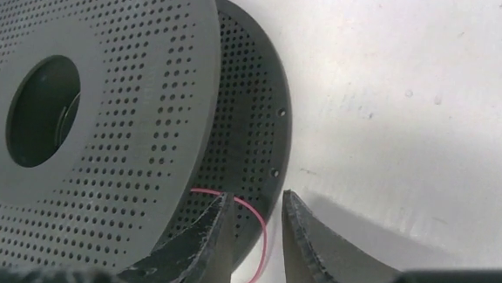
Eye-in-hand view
Could you estimate how far the dark perforated spool at 109,90 is from the fingertips of the gripper in mm? Just the number. -> 73
